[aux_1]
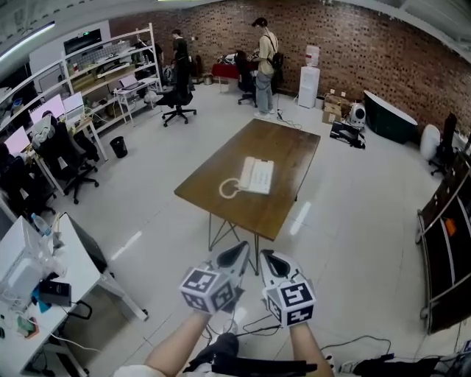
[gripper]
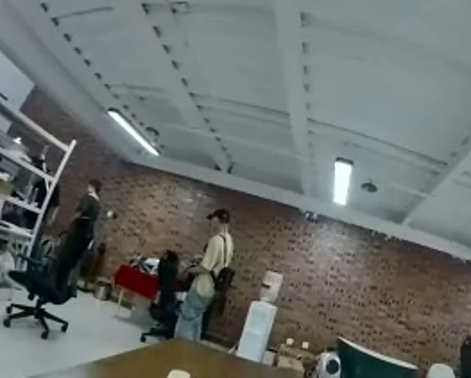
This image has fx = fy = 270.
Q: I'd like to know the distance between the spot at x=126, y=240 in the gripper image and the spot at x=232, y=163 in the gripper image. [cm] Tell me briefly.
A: Roughly 213 centimetres.
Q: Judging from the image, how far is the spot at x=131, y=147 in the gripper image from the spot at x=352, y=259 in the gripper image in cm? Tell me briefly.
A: Around 426 centimetres.
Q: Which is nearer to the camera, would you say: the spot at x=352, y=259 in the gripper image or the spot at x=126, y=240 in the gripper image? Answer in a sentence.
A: The spot at x=352, y=259 in the gripper image is nearer the lens.
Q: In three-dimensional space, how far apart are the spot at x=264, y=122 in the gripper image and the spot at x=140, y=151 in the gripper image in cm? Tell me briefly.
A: About 291 centimetres.
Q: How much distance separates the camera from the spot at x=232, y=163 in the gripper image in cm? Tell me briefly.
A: Close to 469 centimetres.
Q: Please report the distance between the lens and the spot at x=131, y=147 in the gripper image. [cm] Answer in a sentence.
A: The depth is 529 centimetres.
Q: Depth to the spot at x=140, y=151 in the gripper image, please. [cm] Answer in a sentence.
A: The spot at x=140, y=151 in the gripper image sits about 534 centimetres away.
